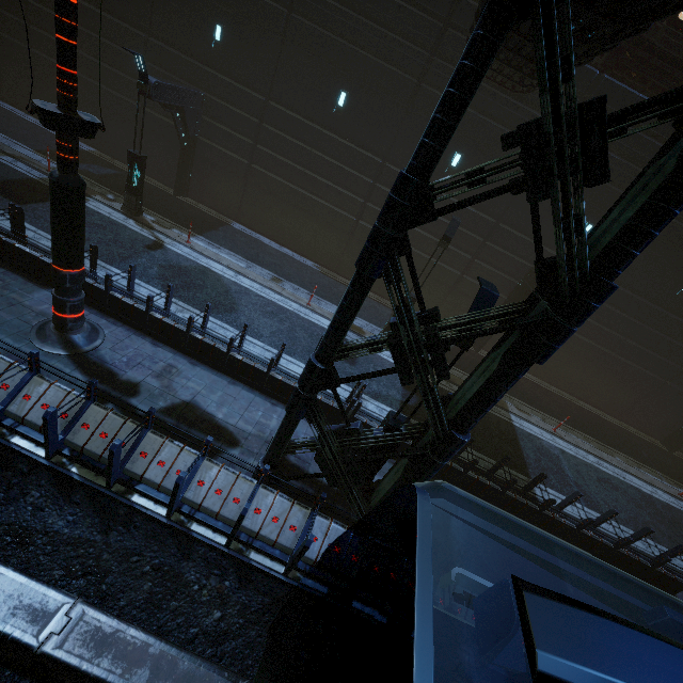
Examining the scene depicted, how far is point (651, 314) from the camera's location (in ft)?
53.3

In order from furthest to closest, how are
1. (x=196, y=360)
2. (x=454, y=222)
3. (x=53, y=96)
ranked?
(x=53, y=96), (x=454, y=222), (x=196, y=360)

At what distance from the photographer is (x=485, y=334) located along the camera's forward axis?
4.80 metres

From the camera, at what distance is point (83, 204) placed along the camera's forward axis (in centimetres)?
675

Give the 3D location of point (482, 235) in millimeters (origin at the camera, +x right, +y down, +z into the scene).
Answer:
(6722, -5048, 16234)

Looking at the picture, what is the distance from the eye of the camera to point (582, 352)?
58.5 ft

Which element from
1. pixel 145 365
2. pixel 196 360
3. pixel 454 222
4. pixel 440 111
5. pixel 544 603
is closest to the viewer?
pixel 544 603

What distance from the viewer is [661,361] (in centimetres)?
1717

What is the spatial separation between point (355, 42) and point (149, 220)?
443 inches

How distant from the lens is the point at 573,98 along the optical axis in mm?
3389

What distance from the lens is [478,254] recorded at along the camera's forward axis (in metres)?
16.7

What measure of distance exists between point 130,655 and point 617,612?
11.2 metres

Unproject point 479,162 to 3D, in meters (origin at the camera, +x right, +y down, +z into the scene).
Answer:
(6.09, -7.88, 15.05)

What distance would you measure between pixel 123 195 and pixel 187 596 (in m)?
16.2

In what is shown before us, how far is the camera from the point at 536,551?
9.30 m

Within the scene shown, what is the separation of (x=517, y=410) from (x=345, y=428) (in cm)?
1108

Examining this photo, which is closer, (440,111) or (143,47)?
(440,111)

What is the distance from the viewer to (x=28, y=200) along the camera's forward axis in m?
12.2

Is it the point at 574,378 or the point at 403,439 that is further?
the point at 574,378

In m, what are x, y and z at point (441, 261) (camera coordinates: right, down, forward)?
(5.08, -4.05, 17.39)

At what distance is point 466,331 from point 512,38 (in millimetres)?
8738

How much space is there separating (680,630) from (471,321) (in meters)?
4.09

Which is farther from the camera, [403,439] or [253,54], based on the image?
[253,54]
